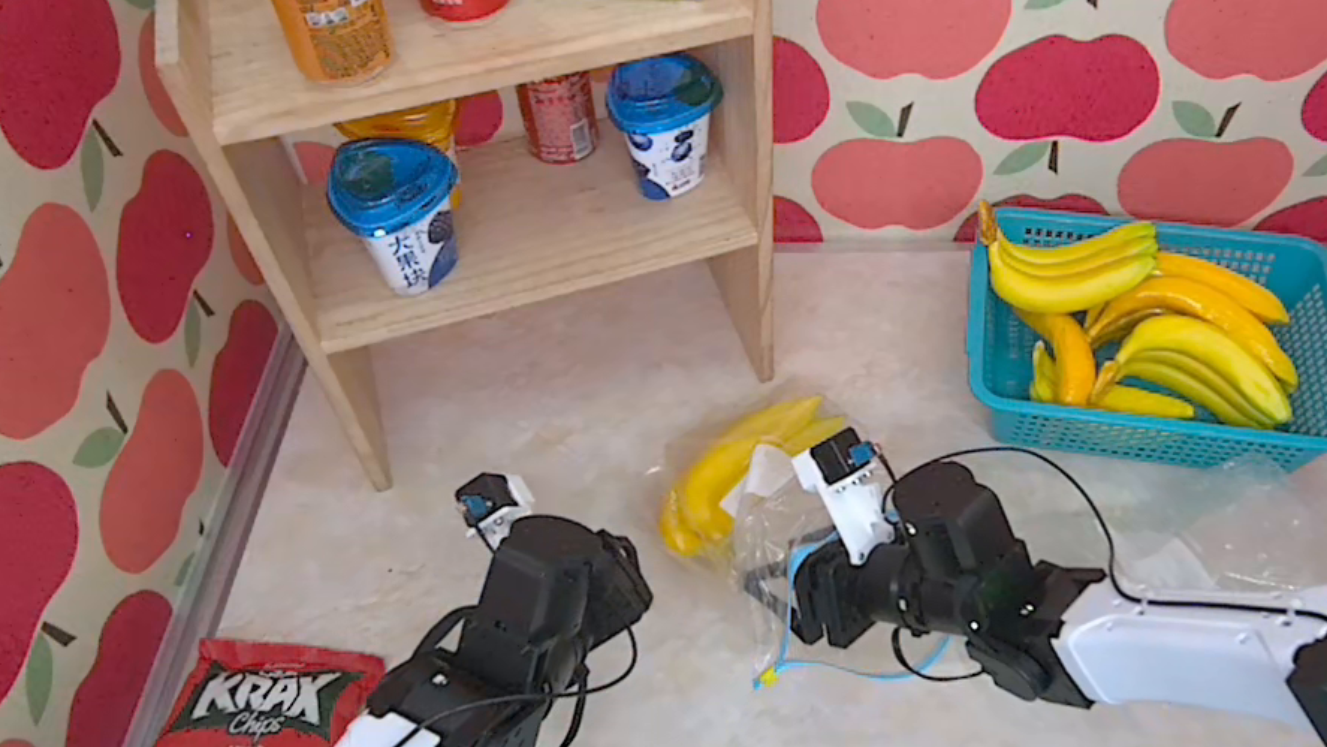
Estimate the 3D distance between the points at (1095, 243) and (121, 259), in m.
0.885
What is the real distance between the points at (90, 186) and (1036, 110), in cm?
87.2
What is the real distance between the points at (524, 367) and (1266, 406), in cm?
72.2
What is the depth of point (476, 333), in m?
1.158
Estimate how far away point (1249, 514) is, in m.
0.984
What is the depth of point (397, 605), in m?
0.964
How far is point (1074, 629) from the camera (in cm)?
64.8
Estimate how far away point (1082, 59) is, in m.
1.096
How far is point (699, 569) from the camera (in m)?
0.930
